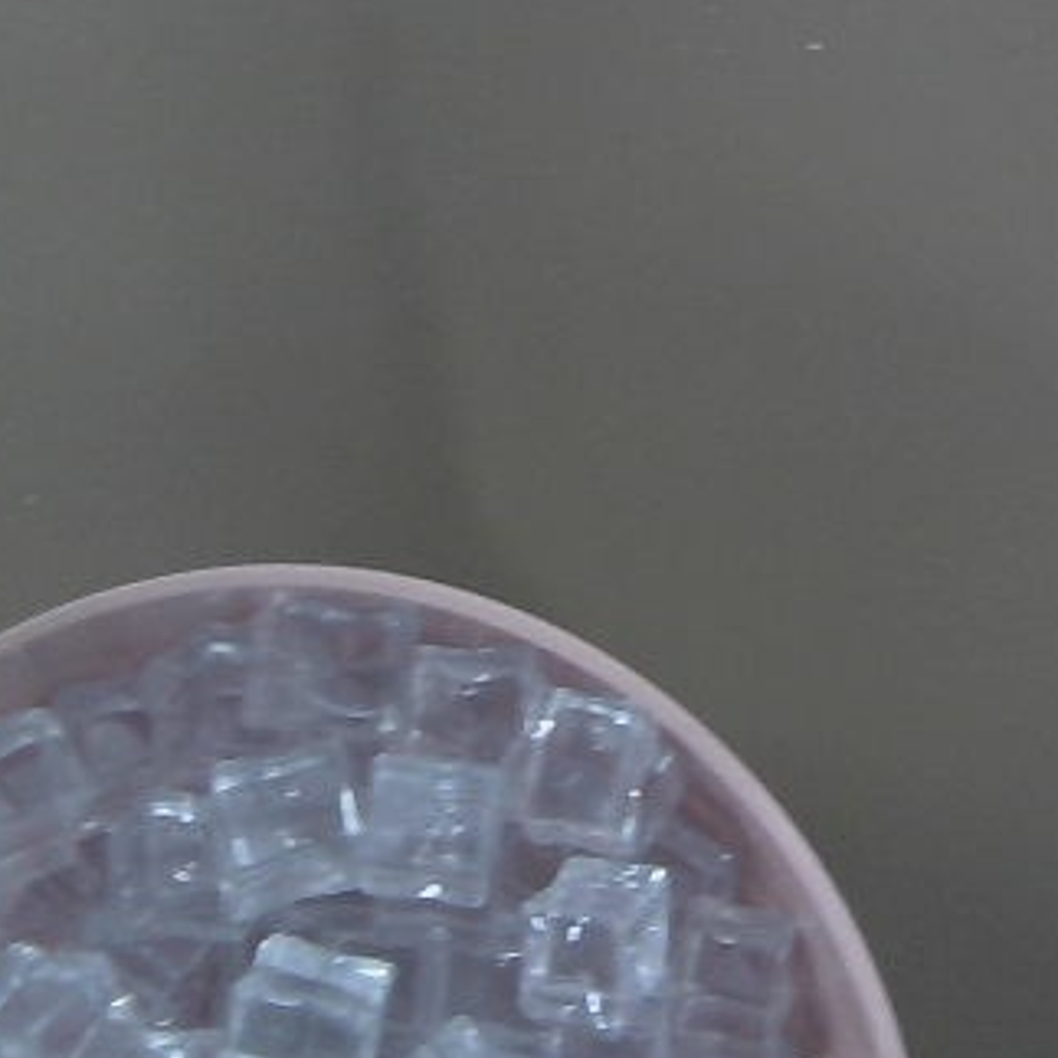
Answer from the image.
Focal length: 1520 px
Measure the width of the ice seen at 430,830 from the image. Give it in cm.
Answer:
2.4 centimeters.
